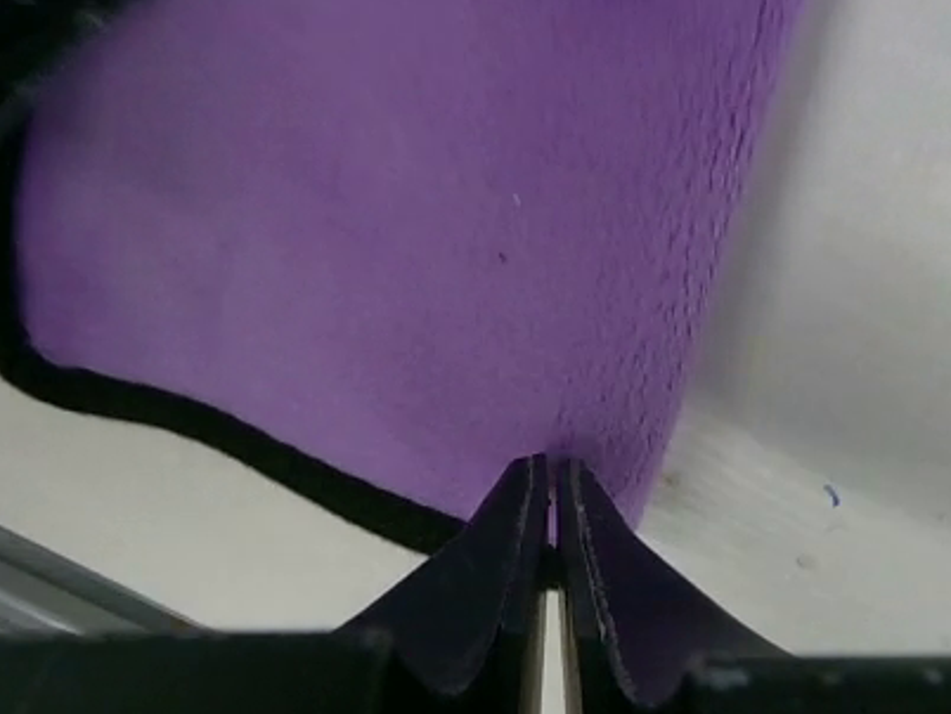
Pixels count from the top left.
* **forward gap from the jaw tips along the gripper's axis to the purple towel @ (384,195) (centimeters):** 4.9
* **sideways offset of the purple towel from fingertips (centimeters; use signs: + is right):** -3.0
